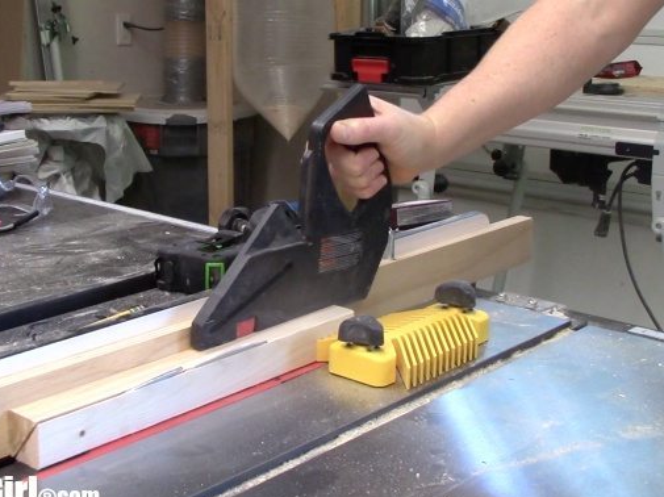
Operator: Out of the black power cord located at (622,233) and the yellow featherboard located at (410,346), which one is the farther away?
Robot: the black power cord
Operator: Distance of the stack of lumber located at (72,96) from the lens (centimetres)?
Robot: 310.4 centimetres
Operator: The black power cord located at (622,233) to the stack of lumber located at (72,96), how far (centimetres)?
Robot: 120.0 centimetres
